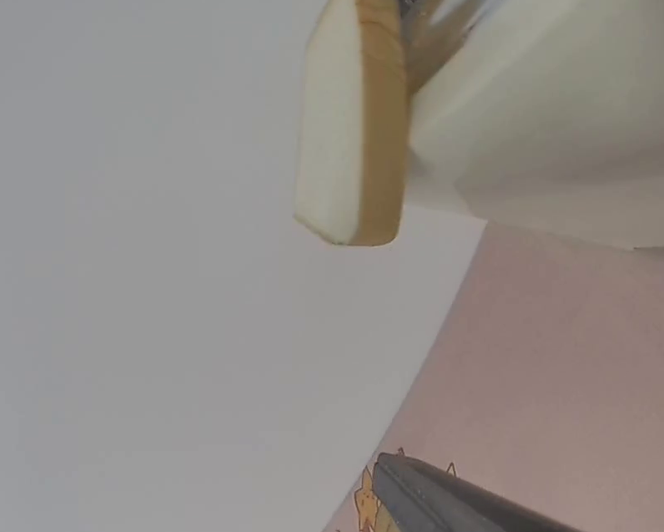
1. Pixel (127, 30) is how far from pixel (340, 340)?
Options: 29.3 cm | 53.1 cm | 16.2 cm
29.3 cm
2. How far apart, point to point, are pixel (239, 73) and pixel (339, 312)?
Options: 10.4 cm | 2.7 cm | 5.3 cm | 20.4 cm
20.4 cm
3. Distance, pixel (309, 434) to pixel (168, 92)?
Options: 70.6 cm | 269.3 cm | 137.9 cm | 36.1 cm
36.1 cm
